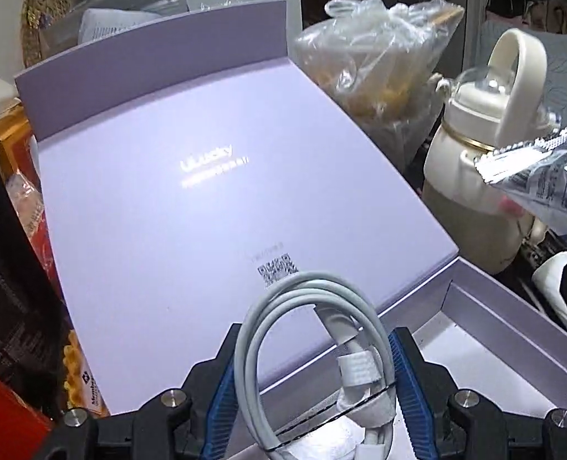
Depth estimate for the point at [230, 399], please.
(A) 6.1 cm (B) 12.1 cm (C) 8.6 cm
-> C
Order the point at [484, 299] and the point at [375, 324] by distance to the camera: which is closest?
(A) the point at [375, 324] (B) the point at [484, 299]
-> A
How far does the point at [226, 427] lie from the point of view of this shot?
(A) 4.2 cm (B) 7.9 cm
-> B
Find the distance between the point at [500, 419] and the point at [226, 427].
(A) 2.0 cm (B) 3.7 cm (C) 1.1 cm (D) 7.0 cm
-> D
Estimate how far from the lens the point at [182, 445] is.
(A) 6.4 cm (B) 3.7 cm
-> A
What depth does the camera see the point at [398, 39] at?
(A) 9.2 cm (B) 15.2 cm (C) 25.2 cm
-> C
